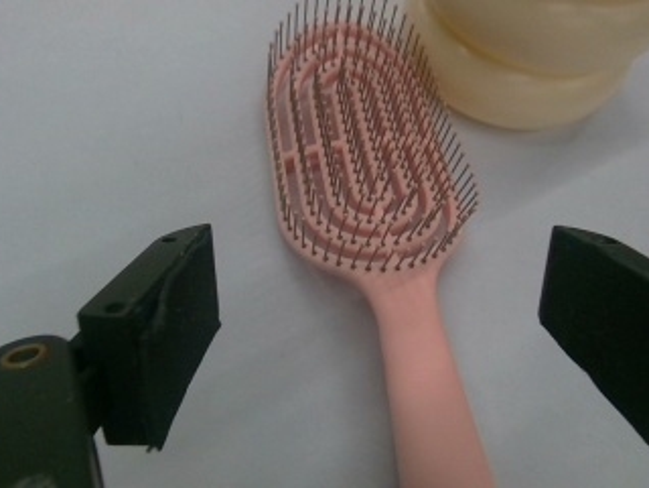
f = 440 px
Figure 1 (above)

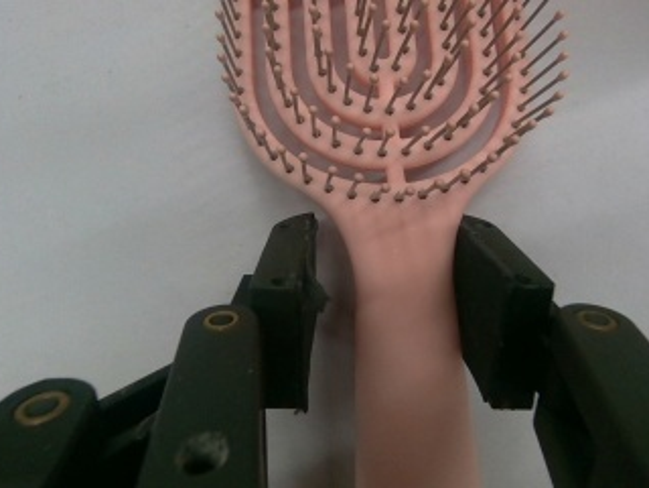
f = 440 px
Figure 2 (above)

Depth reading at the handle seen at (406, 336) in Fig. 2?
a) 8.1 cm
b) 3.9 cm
a) 8.1 cm

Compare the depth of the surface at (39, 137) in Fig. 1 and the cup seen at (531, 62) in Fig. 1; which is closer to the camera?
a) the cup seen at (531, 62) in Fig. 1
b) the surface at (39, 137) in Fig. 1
a) the cup seen at (531, 62) in Fig. 1

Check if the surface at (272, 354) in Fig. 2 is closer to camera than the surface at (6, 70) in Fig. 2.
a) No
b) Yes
b) Yes

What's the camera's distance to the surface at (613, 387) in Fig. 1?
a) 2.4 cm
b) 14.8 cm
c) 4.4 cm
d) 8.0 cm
d) 8.0 cm

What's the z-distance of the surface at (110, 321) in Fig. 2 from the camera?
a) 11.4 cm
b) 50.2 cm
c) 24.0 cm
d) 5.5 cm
a) 11.4 cm

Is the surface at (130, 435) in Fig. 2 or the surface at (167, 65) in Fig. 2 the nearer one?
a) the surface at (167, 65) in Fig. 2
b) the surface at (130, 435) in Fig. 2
b) the surface at (130, 435) in Fig. 2

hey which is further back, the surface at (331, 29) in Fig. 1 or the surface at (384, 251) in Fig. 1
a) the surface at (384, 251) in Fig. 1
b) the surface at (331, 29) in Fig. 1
b) the surface at (331, 29) in Fig. 1

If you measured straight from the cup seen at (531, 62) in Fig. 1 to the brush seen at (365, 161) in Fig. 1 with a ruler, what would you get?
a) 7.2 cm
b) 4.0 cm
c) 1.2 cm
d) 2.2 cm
a) 7.2 cm

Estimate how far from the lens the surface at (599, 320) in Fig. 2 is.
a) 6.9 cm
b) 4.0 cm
a) 6.9 cm

